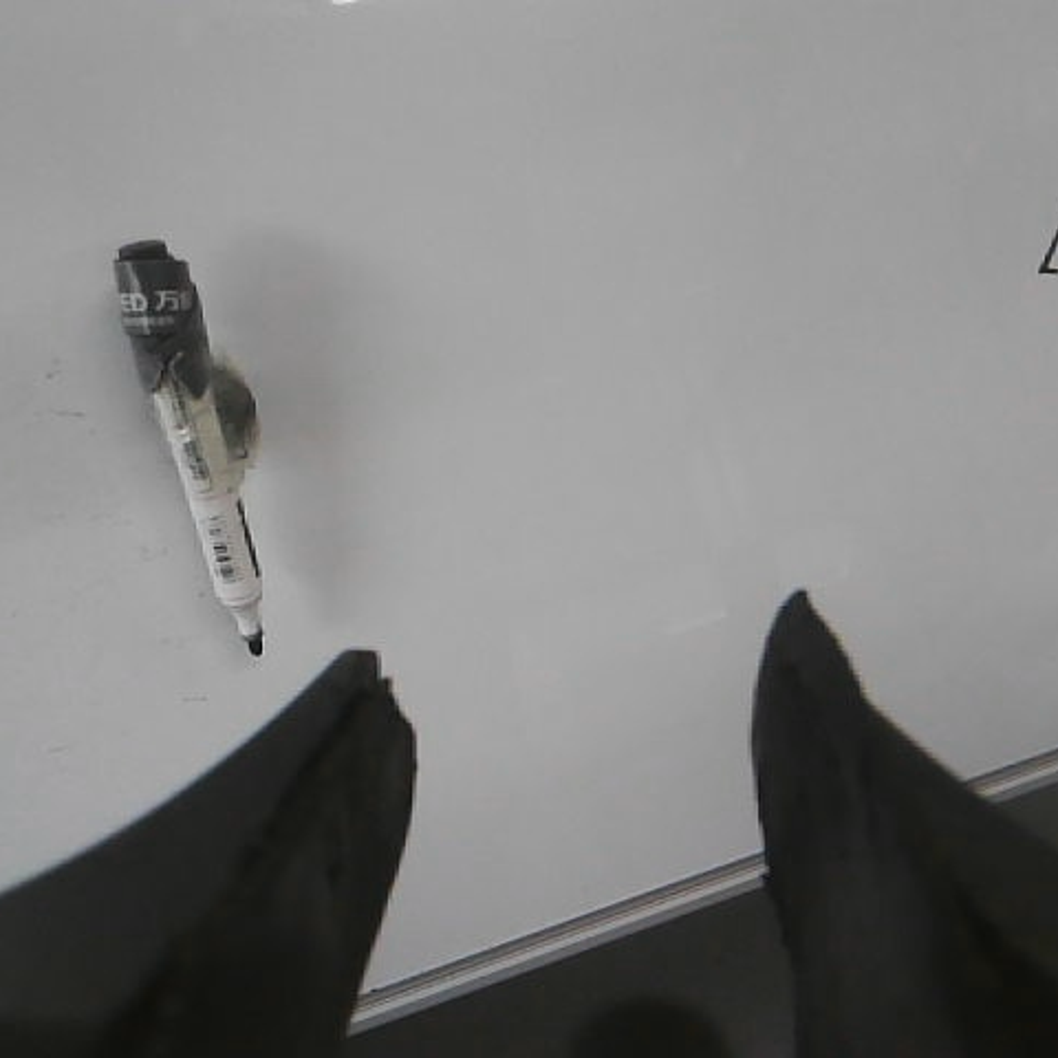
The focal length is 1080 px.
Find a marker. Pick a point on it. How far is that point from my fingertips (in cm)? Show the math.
Where the fingertips would meet: pixel (577, 792), depth ~ 11.6 cm
Marker: pixel (162, 309), depth ~ 29.8 cm
Ahead = object depth - fingertip depth = 29.8 - 11.6 = 18.2 cm
Right of the fingertips ~ -11.4 cm
Down from the fingertips ~ -8.1 cm
Straight-line distance = sqrt(ahead**2 + right**2 + down**2) = sqrt(18.2**2 + (-11.4)**2 + (-8.1)**2) = 23.0 cm
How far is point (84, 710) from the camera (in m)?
0.370
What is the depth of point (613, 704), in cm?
42.3
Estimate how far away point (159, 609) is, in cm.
36.3
